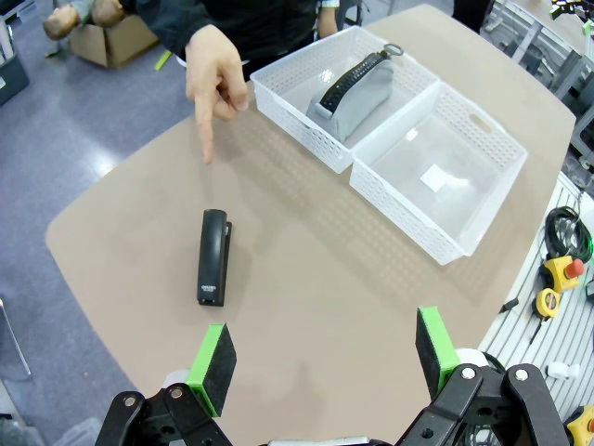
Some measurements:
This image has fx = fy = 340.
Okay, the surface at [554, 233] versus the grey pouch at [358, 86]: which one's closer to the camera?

grey pouch at [358, 86]

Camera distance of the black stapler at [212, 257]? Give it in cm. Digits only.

39.7

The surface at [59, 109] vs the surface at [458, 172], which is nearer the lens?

surface at [458, 172]

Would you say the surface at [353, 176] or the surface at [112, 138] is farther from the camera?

surface at [112, 138]

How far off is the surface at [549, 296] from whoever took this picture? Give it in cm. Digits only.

57.4

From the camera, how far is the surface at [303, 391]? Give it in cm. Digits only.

38.5

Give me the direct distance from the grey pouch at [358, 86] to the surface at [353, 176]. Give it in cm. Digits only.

16.2

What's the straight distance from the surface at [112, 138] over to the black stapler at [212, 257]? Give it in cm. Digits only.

162.2

